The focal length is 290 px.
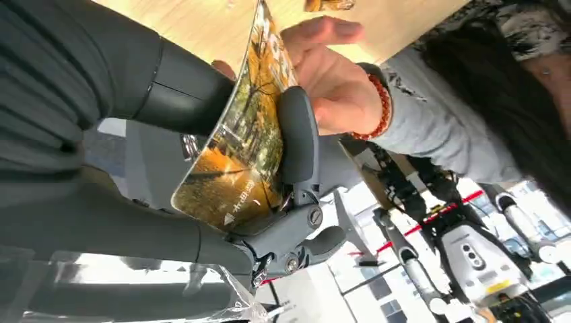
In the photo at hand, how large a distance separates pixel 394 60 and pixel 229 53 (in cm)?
33.7

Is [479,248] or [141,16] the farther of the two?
[479,248]

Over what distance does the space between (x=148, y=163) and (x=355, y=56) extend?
897mm

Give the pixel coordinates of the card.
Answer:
(246, 145)

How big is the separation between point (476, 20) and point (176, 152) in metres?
1.080

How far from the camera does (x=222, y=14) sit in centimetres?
34.4

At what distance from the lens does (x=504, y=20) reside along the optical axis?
58.8 cm

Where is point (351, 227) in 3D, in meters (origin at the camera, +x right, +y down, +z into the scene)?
(0.666, 0.650, 2.979)

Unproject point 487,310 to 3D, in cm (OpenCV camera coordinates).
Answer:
(89.0, 64.9, 127.1)

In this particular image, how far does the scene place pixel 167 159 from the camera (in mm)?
1163

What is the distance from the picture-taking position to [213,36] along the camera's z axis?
1.182 ft

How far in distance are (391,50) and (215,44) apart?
0.332m

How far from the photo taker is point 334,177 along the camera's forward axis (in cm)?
282.5

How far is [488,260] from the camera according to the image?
4.190ft

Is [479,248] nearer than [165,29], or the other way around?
[165,29]

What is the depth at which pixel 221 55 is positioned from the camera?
0.388 meters

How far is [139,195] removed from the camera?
3.616 feet
